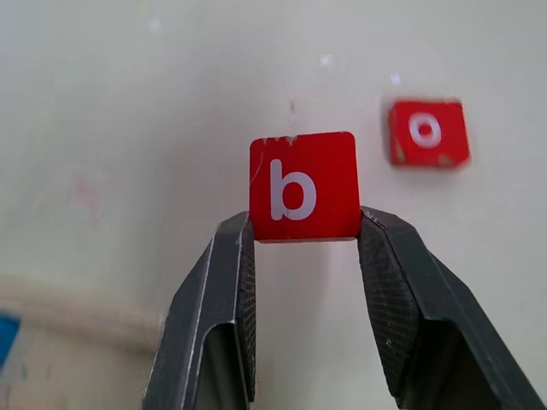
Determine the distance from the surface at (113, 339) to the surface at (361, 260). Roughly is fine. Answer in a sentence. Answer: The distance of the surface at (113, 339) from the surface at (361, 260) is about 10 cm.
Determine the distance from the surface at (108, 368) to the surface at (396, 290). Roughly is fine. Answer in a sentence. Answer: The distance of the surface at (108, 368) from the surface at (396, 290) is about 11 cm.
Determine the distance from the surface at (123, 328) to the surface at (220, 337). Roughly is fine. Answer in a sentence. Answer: The distance of the surface at (123, 328) from the surface at (220, 337) is about 8 cm.
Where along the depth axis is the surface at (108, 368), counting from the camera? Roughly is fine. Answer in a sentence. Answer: Along the camera's viewing axis, the surface at (108, 368) is 12 cm out.
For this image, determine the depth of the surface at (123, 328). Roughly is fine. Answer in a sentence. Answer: The surface at (123, 328) lies at roughly 13 cm from the camera.
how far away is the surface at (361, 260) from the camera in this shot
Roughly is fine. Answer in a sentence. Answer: From where the picture was taken, the surface at (361, 260) is about 10 cm away.
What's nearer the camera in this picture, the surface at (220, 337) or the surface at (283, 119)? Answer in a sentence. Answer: Measured from the camera, the closer of the surface at (220, 337) and the surface at (283, 119) is the surface at (220, 337).
